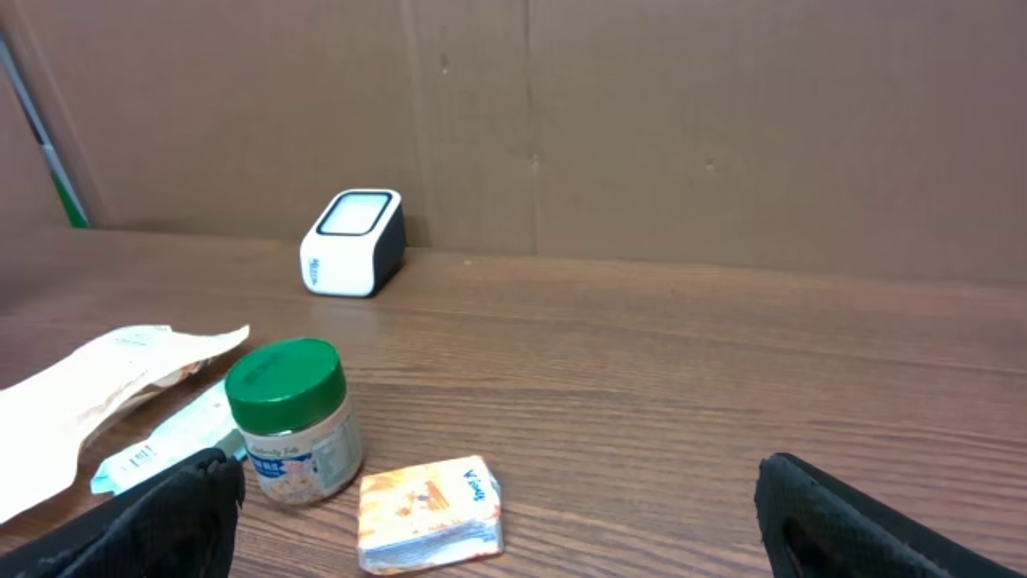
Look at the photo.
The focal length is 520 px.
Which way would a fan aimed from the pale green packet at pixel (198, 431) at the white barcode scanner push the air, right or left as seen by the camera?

Right

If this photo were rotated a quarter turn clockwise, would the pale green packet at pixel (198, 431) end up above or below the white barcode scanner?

Above

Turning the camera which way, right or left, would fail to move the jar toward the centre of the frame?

Right

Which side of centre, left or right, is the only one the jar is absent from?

Right

